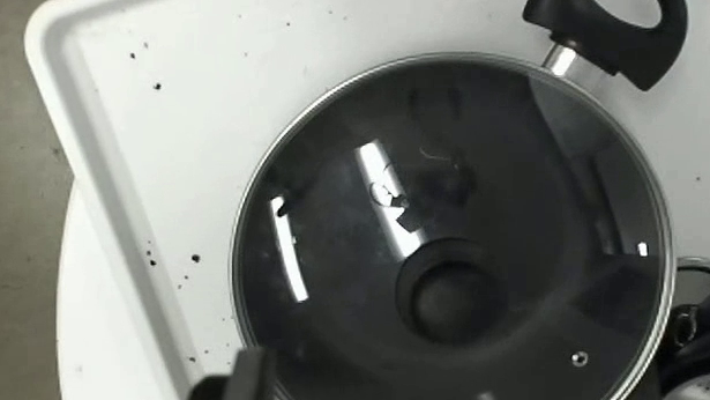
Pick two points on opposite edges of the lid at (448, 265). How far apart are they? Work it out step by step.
True size ≈ 24.8 cm
Endpoints: (236, 294), (666, 236)
Apparent size = √((666 - 236)² + (294 - 236)²) = 434 px
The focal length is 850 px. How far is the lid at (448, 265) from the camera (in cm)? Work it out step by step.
Depth = focal length · true size / apparent size = 850 · 24.8 / 434 = 48.6 cm
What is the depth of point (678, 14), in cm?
43.3
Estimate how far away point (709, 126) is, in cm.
55.6
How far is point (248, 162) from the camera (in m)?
0.585
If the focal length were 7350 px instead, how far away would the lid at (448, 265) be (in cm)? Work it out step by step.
Depth = focal length · true size / apparent size = 7350 · 24.8 / 434 = 420.0 cm
